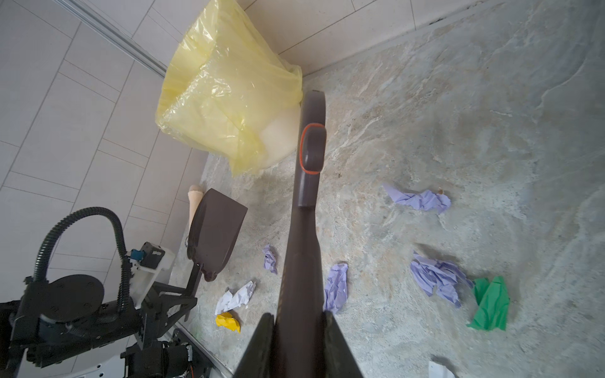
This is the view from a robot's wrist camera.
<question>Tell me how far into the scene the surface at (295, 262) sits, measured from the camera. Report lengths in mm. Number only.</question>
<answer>102</answer>
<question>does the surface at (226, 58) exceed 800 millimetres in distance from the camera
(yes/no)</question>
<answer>No</answer>
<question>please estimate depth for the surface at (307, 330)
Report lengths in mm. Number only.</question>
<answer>78</answer>
